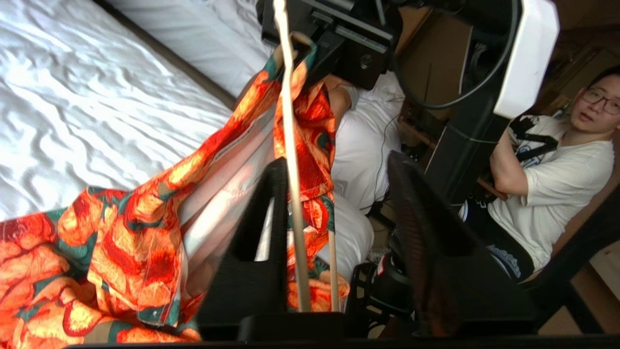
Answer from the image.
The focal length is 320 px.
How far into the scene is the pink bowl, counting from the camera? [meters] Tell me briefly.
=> No pink bowl in view, so I can't say.
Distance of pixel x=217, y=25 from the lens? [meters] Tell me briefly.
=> From the viewpoint of this photo, pixel x=217, y=25 is 1.67 m away.
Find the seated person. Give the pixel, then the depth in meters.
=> x=557, y=169, 0.93 m
